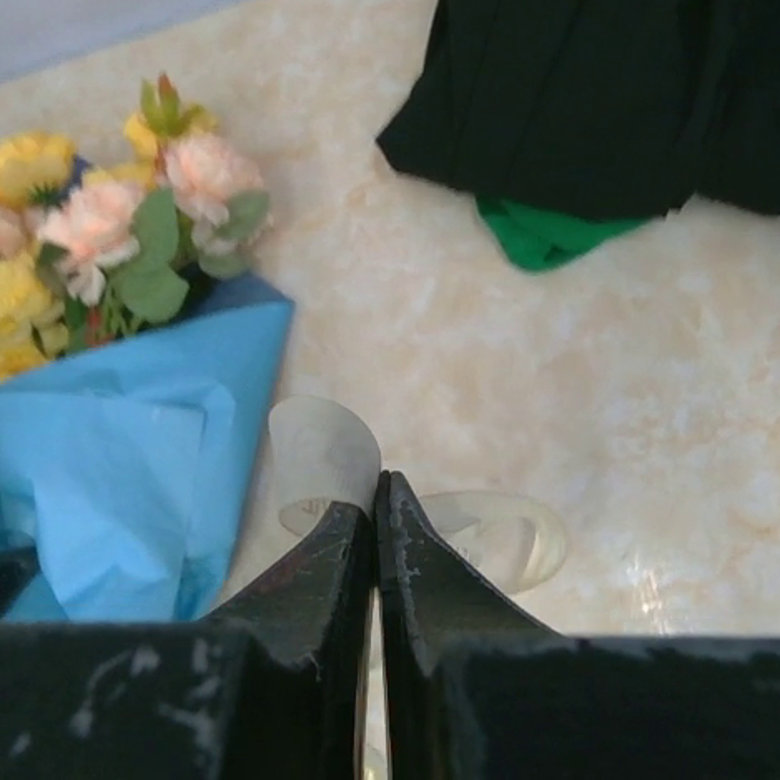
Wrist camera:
Input: In the left-right direction, how far is the blue paper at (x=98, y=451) from the fingers?
(A) left by 152 millimetres
(B) right by 152 millimetres
Output: (A)
Input: In the left-right direction, how far is the yellow bloom at (x=25, y=165) from the fingers?
(A) left by 207 millimetres
(B) right by 207 millimetres
Output: (A)
Input: Tell me whether the jaws would still fall short of the blue paper once pushed 300 millimetres along their axis.
(A) No
(B) Yes
Output: (A)
Input: How far forward along the tool axis does the yellow bloom at (x=25, y=165) sit relative to the gripper's fingertips?
(A) 279 millimetres
(B) 144 millimetres
Output: (A)
